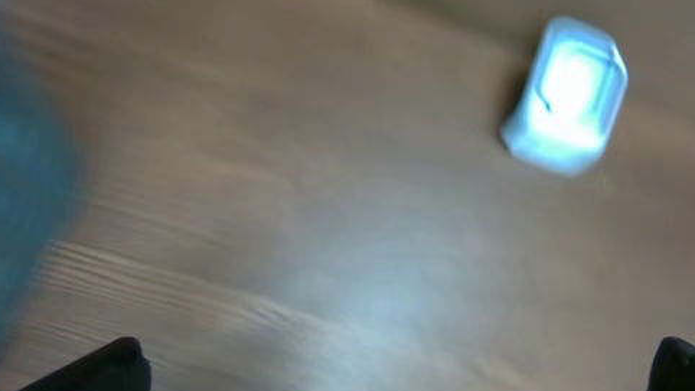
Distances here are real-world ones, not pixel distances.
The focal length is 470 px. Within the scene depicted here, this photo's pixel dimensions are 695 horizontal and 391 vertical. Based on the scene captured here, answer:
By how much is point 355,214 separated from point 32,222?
0.935 ft

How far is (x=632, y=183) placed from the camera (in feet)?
1.804

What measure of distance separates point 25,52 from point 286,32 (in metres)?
0.258

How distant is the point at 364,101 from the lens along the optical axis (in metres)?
0.523

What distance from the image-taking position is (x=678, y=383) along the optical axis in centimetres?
6.9

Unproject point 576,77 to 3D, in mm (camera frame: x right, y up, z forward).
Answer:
(242, 125, 480)

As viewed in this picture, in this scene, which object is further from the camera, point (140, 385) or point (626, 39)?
point (626, 39)

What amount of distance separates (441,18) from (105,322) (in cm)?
48.9

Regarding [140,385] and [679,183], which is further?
[679,183]

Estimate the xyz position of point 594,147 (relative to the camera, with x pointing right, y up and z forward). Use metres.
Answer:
(0.265, 0.051, 0.485)

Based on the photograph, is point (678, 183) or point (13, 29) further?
point (678, 183)

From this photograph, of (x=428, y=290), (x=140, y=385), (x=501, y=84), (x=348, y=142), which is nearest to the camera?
(x=140, y=385)

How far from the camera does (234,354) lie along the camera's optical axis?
432 millimetres

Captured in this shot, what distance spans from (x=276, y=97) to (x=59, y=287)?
0.270 meters

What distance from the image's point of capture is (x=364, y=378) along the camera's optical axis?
17.41 inches

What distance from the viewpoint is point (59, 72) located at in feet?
1.573

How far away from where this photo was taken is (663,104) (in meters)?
0.591

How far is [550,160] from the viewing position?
51.9 centimetres

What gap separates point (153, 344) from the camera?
16.69 inches

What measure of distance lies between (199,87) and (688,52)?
1.778 feet

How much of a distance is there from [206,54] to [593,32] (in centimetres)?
42.1

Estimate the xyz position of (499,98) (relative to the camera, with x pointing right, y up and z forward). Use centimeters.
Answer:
(18.3, 11.6, 55.3)

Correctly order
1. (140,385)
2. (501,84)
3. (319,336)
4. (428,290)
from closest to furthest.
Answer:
(140,385), (319,336), (428,290), (501,84)
